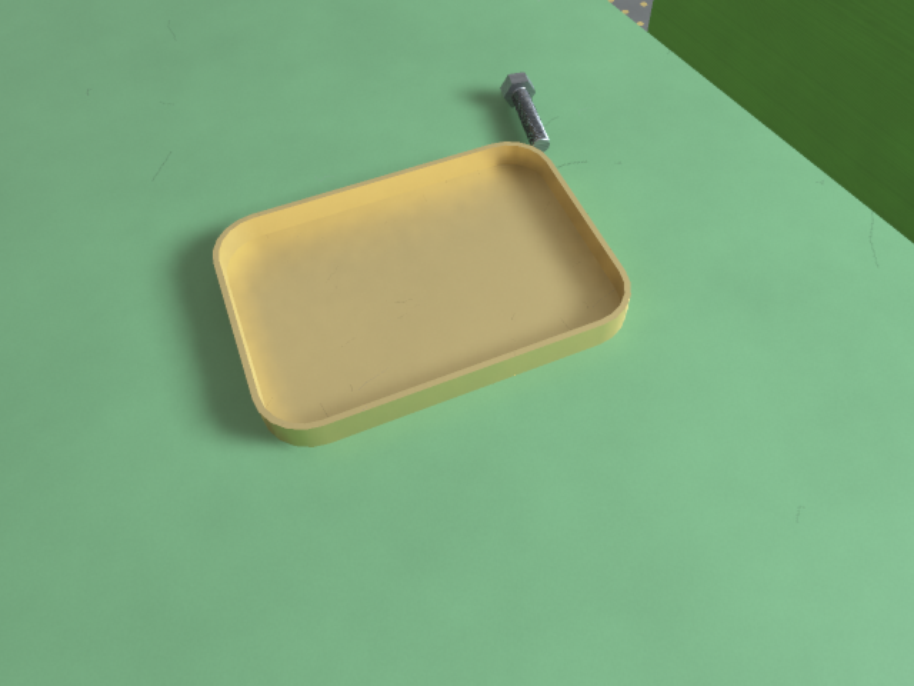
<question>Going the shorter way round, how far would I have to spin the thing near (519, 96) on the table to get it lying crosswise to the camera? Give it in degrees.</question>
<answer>78</answer>
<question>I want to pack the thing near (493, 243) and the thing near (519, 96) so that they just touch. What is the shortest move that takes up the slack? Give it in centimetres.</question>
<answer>0.5</answer>
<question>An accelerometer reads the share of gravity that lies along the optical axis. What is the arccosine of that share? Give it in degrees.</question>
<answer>34</answer>
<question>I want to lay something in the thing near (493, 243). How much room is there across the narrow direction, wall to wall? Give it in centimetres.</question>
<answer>9.1</answer>
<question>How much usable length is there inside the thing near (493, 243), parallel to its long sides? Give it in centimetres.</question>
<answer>12.8</answer>
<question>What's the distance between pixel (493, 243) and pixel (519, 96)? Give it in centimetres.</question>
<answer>7.7</answer>
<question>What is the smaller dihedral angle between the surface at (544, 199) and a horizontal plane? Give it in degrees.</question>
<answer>1</answer>
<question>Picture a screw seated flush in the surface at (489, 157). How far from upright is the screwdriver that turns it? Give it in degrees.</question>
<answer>89</answer>
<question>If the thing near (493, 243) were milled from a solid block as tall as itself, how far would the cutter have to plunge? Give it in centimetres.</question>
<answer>1.0</answer>
